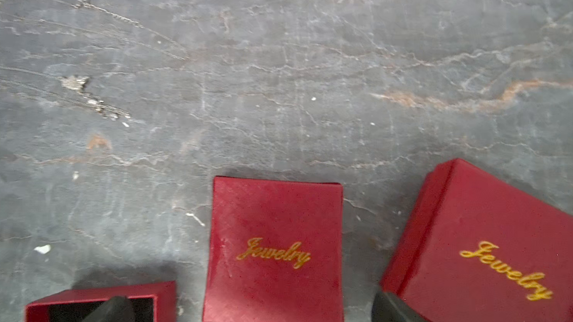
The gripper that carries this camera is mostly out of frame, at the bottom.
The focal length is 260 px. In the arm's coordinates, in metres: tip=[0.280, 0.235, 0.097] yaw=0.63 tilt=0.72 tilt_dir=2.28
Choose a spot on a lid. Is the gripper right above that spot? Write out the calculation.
Lid: pixel (274, 257)
Spot straight below the gripper: (261, 277)
Error right in the image ~ 0.008 m
Error up in the image ~ 0.011 m
Image right, in the arm's axes = (cos(yaw), sin(yaw)) = (cos(0.63), sin(0.63)) = (0.808, 0.589)
Image up, in the arm's axes = (-sin(yaw), cos(yaw)) = (-0.589, 0.808)
Move = error right * image right + error up * image up = 0.008 * (0.808, 0.589) + 0.011 * (-0.589, 0.808) = (0.000, 0.014) m
Goal = tip + move = (0.280, 0.235) + (0.000, 0.014) = (0.280, 0.249) m
Distance to move = sqrt(0.000**2 + 0.014**2) = 0.014 m
Lined up (within 0.02 m)? 0.014 < 0.02, so yes
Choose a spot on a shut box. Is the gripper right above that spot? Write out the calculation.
Shut box: pixel (502, 269)
Spot straight below the gripper: (261, 277)
Error right in the image ~ 0.127 m
Error up in the image ~ 0.009 m
Image right, in the arm's axes = (cos(yaw), sin(yaw)) = (cos(0.63), sin(0.63)) = (0.808, 0.589)
Image up, in the arm's axes = (-sin(yaw), cos(yaw)) = (-0.589, 0.808)
Move = error right * image right + error up * image up = 0.127 * (0.808, 0.589) + 0.009 * (-0.589, 0.808) = (0.097, 0.082) m
Goal = tip + move = (0.280, 0.235) + (0.097, 0.082) = (0.377, 0.317) m
Distance to move = sqrt(0.097**2 + 0.082**2) = 0.127 m
Lined up (within 0.02 m)? 0.127 >= 0.02, so no
